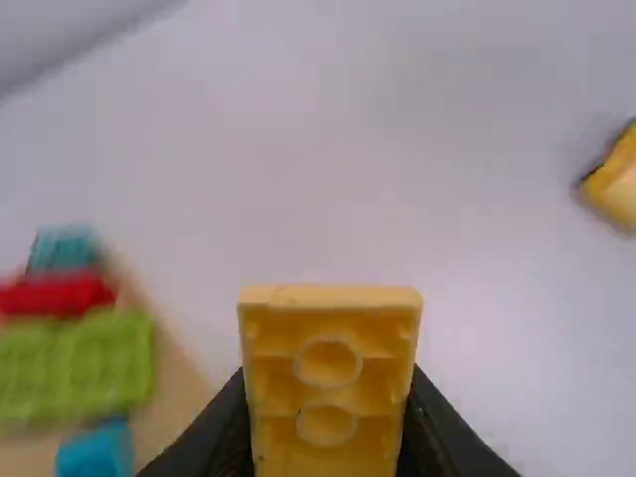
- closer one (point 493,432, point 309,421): point 309,421
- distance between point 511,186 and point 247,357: 27.9 centimeters
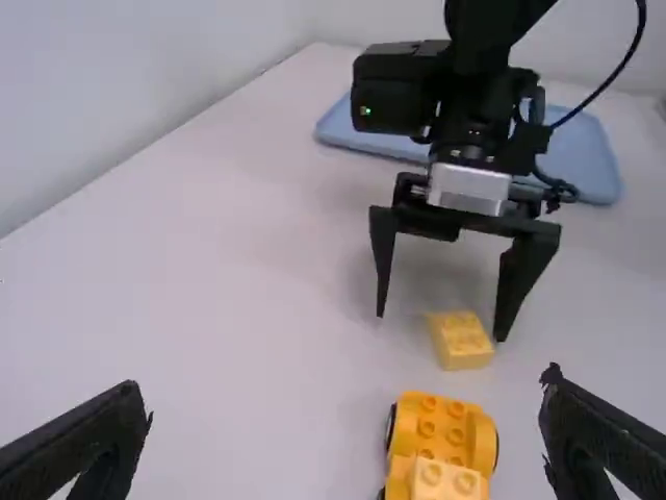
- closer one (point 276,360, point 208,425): point 208,425
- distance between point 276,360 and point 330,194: 21.6 centimeters
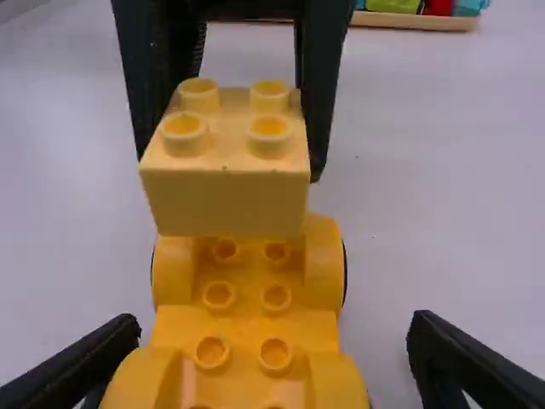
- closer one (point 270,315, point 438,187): point 270,315
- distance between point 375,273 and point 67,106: 22.3 centimeters
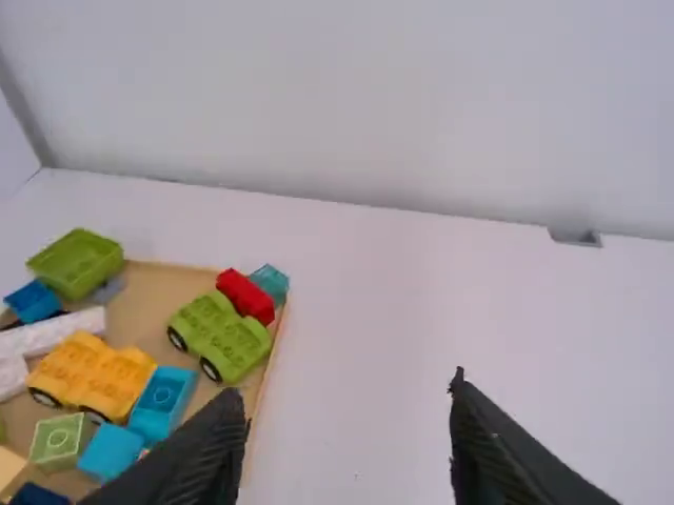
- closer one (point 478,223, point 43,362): point 43,362
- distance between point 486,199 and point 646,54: 22.9 centimeters
